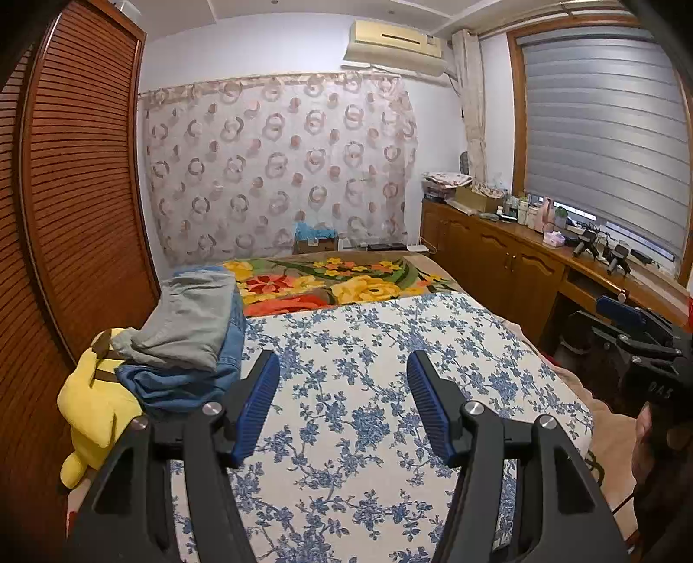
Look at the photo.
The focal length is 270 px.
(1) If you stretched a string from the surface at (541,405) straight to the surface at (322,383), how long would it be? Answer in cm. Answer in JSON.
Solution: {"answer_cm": 35.0}
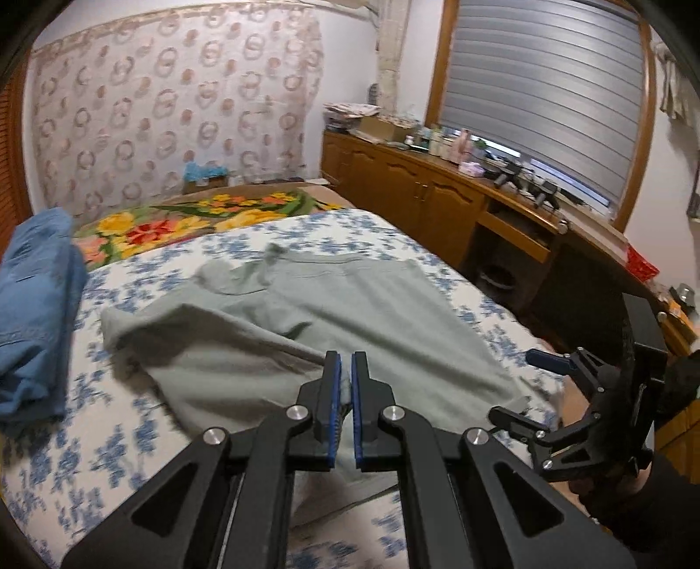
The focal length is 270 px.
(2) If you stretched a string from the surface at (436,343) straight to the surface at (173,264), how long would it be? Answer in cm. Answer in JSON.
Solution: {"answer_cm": 33.9}
